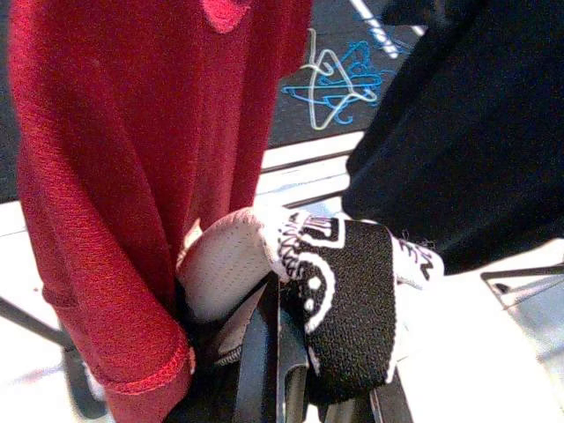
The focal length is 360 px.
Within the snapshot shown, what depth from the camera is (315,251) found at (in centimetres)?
7.4

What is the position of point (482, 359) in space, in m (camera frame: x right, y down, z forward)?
(0.505, 0.381, 0.910)

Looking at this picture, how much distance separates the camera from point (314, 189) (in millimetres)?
1031

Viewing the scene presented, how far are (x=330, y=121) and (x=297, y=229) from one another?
1137 mm

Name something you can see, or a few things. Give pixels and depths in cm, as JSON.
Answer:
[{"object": "black-and-white cloth", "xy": [344, 300], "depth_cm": 6.8}]

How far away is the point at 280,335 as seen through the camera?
77 mm

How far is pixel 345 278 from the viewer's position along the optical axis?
0.071 metres

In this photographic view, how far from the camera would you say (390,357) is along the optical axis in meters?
0.064

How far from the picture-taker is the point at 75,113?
3.58 inches

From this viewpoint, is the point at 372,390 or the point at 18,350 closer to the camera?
the point at 372,390

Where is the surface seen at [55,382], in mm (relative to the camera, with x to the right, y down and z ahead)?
(-455, 339, 696)

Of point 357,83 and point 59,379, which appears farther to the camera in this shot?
point 357,83

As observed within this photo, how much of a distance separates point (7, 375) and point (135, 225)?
80.2 centimetres

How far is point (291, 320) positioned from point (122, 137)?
0.073m

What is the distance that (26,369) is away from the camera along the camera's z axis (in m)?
0.694

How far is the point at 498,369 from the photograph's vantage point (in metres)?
0.905

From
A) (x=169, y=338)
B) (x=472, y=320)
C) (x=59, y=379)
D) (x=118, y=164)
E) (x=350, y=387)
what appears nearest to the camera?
(x=350, y=387)
